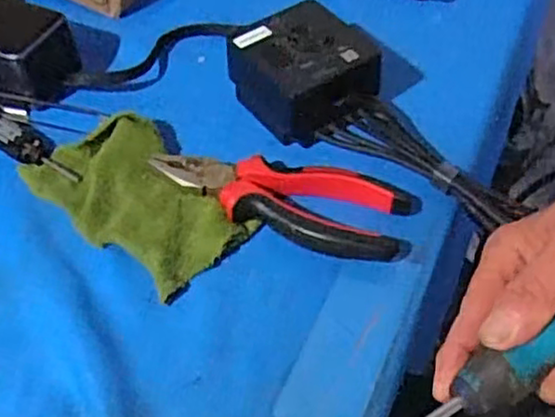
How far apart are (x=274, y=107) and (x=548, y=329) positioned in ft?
0.741

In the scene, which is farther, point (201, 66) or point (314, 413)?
point (201, 66)

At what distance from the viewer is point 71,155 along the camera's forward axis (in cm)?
44.6

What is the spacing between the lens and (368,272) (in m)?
0.384

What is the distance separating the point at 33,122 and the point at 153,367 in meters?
0.215

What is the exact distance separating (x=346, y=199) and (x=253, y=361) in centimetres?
11.8

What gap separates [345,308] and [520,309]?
3.98 inches

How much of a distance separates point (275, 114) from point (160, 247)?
12.2cm

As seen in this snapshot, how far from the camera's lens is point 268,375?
0.345 meters

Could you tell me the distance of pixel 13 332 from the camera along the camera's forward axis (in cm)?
37.2

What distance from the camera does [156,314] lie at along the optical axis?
1.222 feet

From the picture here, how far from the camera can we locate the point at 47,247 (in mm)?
406

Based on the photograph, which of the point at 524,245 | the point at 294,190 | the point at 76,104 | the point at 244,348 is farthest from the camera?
the point at 76,104

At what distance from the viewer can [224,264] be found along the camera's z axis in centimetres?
39.2

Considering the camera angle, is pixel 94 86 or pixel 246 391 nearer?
pixel 246 391

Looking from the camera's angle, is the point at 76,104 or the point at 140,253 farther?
the point at 76,104

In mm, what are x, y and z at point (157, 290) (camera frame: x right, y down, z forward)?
(-65, 45, 379)

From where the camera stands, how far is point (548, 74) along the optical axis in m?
0.883

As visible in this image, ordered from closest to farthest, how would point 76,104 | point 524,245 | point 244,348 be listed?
point 524,245
point 244,348
point 76,104

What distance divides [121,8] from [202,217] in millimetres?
226

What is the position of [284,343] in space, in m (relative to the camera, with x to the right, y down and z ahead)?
(0.004, 0.070, 0.356)

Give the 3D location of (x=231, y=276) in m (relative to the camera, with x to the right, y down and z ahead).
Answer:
(-0.025, 0.038, 0.386)

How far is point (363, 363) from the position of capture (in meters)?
0.347
